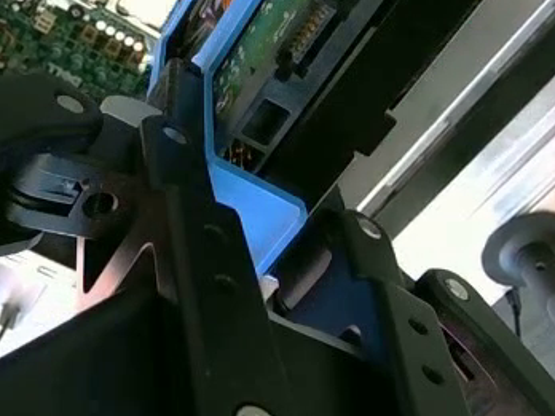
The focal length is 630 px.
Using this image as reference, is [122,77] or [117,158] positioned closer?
[117,158]

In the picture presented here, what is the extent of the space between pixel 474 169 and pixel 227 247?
491 mm

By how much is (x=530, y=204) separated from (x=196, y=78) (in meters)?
0.494

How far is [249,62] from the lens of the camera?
139mm

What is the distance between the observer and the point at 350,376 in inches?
3.62

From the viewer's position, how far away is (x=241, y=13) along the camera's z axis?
0.144m

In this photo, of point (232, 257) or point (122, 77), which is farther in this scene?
point (122, 77)

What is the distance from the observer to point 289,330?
0.094m

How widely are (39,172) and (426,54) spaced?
0.258 ft

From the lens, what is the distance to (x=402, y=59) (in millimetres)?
129

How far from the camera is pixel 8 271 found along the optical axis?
545 mm

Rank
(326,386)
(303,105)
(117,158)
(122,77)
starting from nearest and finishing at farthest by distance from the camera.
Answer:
(326,386), (117,158), (303,105), (122,77)

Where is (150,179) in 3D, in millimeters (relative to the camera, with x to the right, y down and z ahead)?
(-21, -5, 101)

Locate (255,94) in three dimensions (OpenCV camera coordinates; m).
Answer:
(-0.005, -0.024, 0.131)

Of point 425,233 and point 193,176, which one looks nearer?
point 193,176

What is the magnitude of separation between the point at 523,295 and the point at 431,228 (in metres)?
0.123

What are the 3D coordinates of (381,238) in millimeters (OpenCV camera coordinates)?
(21, 6, 133)

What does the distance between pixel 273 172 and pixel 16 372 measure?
0.084 m

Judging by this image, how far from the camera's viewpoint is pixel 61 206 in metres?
0.111

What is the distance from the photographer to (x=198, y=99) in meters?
0.136

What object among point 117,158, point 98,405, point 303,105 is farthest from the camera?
point 303,105

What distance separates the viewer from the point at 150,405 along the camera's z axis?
7.0cm
